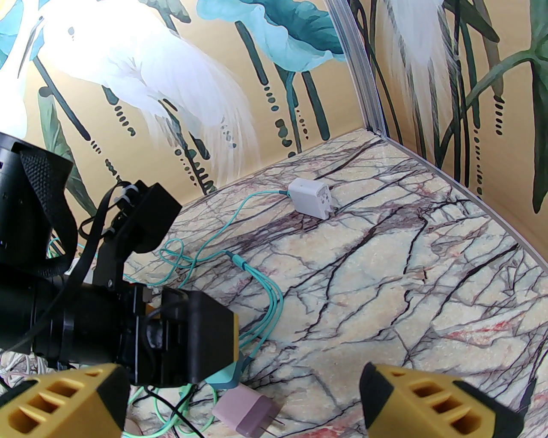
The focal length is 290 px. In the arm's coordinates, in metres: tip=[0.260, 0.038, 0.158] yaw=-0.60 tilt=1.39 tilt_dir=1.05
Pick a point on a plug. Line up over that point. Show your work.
Plug: pixel (311, 196)
Where the gripper would land: (325, 423)
Offset right in the picture: about 0.033 m (measured parallel to the ground, though from here the point appears left of the landing spot)
Offset up in the picture: about 0.271 m
Picture right, in the arm's axes = (cos(yaw), sin(yaw)) = (cos(-0.60), sin(-0.60)) = (0.825, -0.565)
Picture up, in the arm's axes = (-sin(yaw), cos(yaw)) = (0.565, 0.825)
Move = offset right * picture right + offset up * picture up = 0.033 * (0.825, -0.565) + 0.271 * (0.565, 0.825) = (0.180, 0.205) m
Target = tip + move = (0.260, 0.038) + (0.180, 0.205) = (0.440, 0.243) m
Distance to move = sqrt(0.180^2 + 0.205^2) = 0.273 m
Lined up already (within 0.02 m)? 0.273 >= 0.02, so no
